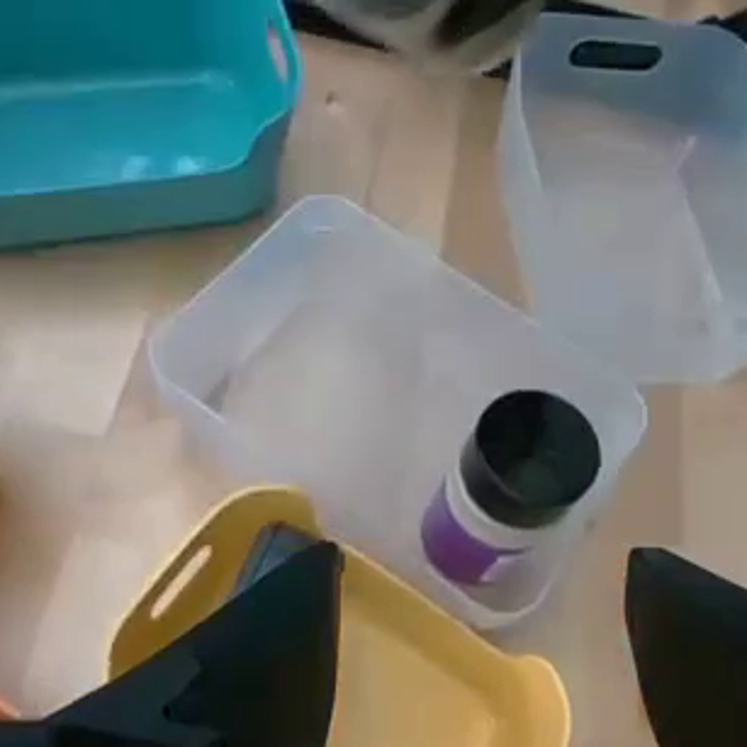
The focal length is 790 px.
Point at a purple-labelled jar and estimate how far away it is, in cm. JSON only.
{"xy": [526, 470], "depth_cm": 26.5}
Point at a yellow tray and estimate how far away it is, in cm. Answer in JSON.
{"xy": [446, 745], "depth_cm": 32.5}
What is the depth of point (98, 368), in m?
0.380
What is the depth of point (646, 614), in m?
0.097
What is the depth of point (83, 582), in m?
0.334
